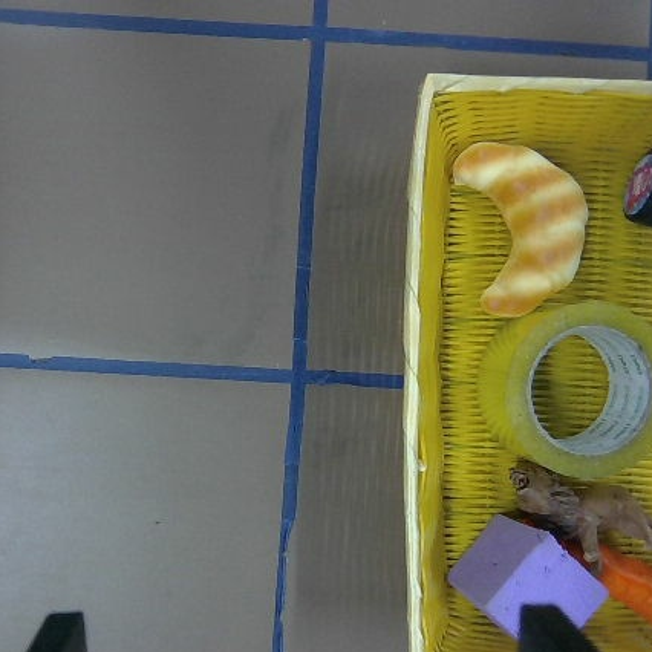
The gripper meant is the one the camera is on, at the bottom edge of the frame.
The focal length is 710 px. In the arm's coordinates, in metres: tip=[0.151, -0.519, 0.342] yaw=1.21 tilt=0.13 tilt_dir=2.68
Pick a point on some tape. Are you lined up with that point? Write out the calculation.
Tape: pixel (617, 440)
Going straight down, the gripper lands at: (261, 464)
Offset right in the image ~ 0.226 m
Offset up in the image ~ 0.015 m
Image right, in the arm's axes = (cos(yaw), sin(yaw)) = (cos(1.21), sin(1.21)) = (0.353, 0.936)
Image up, in the arm's axes = (-sin(yaw), cos(yaw)) = (-0.936, 0.353)
Move = offset right * image right + offset up * image up = 0.226 * (0.353, 0.936) + 0.015 * (-0.936, 0.353) = (0.066, 0.217) m
Goal = tip + move = (0.151, -0.519) + (0.066, 0.217) = (0.217, -0.302) m
Length of the move = sqrt(0.066**2 + 0.217**2) = 0.227 m
Lined up (within 0.02 m)? 0.227 >= 0.02, so no
